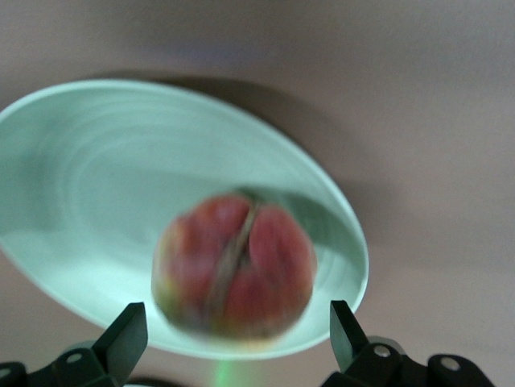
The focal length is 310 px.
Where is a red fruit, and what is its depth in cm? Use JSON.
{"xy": [235, 261], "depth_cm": 13.3}
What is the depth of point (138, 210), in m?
0.186
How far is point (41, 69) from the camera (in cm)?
14.5
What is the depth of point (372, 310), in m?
0.220
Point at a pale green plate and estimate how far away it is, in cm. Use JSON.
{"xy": [105, 159], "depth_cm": 16.5}
